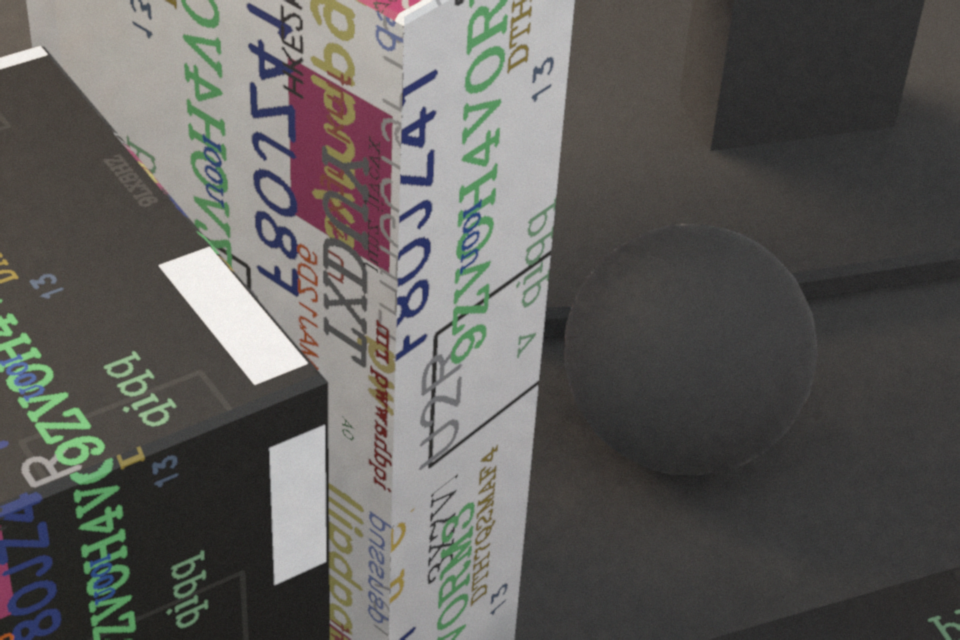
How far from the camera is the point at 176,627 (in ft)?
0.664

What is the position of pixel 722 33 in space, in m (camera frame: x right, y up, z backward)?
(0.063, 0.075, -0.498)

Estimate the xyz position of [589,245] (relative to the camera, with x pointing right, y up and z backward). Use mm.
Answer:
(28, 19, -487)

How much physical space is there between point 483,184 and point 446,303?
0.86 inches

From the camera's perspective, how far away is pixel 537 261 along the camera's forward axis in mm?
329

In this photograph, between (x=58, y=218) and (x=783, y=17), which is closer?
(x=58, y=218)

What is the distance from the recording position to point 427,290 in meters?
0.305

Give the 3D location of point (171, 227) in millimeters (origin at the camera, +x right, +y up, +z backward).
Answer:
(-34, 10, -209)

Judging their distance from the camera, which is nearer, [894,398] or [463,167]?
[463,167]

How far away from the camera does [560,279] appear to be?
0.477 m

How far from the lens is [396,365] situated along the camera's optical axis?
30.9cm

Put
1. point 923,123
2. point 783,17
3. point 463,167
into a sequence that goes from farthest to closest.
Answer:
point 923,123 > point 783,17 > point 463,167

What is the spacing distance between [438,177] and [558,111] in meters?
0.029

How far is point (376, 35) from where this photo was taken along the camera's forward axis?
0.271m

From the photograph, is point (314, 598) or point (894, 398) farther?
point (894, 398)

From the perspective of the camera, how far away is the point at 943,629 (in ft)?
1.265

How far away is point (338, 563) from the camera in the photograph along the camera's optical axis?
1.163 feet

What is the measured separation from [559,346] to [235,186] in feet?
0.562

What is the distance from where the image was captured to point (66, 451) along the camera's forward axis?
18.3 cm

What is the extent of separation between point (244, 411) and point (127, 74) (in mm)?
146

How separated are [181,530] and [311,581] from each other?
0.023 meters

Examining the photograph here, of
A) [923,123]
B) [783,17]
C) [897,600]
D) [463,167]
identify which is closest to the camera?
[463,167]

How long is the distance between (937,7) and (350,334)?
325mm
